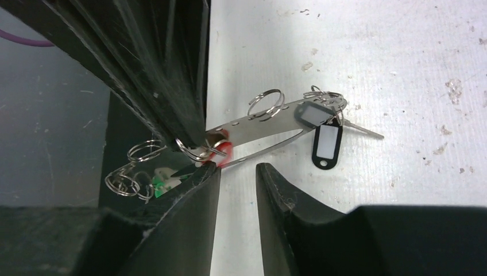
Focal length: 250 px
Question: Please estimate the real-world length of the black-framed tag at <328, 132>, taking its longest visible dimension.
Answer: 4.1cm.

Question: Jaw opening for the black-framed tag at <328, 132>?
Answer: 2.3cm.

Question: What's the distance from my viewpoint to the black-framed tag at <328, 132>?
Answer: 22.2cm.

